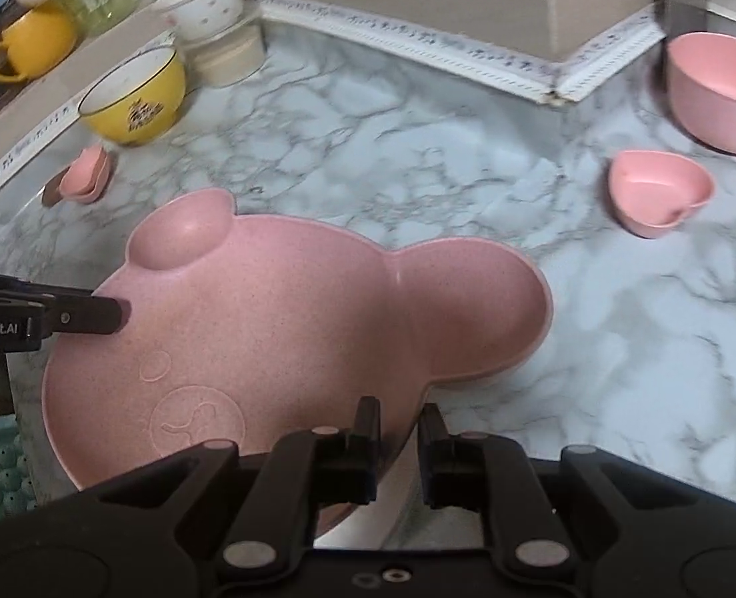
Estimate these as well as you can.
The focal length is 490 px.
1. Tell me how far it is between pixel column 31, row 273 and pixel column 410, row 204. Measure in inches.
Best guess: 15.7 inches.
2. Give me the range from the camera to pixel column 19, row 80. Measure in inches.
It's about 18.3 inches away.
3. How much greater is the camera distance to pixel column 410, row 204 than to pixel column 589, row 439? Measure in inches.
4.7 inches farther.
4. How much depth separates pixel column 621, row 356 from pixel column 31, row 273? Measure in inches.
My estimate is 7.9 inches.
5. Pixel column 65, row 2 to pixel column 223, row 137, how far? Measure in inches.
Roughly 12.3 inches.
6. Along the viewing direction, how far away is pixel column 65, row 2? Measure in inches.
17.8 inches or so.
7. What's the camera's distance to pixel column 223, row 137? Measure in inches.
It's roughly 18.3 inches from the lens.
